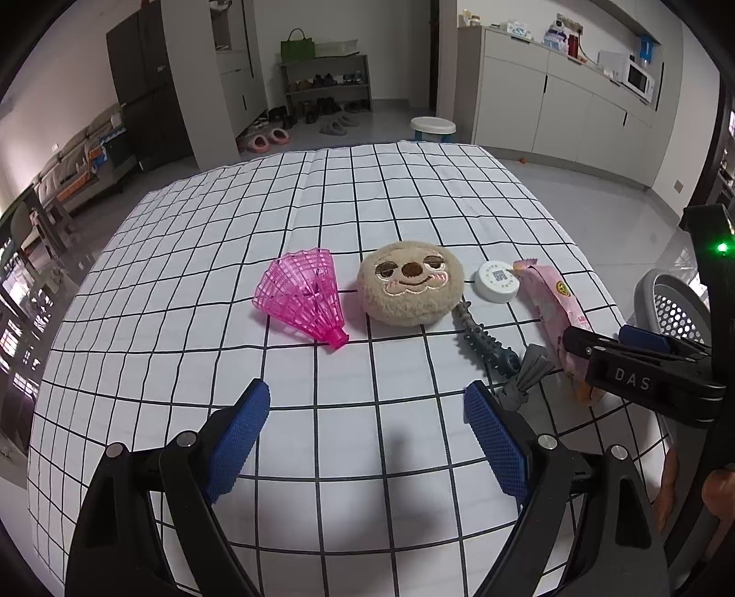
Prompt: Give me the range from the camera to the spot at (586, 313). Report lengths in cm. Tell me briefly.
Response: The camera sees the spot at (586, 313) at a depth of 19.8 cm.

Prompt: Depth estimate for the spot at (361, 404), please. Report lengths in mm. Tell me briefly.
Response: Looking through the camera, the spot at (361, 404) is about 169 mm away.

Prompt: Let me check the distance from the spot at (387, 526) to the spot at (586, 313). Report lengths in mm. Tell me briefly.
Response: The spot at (387, 526) and the spot at (586, 313) are 232 mm apart.

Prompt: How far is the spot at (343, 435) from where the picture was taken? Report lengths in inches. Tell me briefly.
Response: The camera sees the spot at (343, 435) at a depth of 6.2 in.

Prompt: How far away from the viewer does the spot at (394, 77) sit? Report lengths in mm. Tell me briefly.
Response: The spot at (394, 77) lies at roughly 2095 mm from the camera.

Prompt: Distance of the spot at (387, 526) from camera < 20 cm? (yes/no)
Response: yes

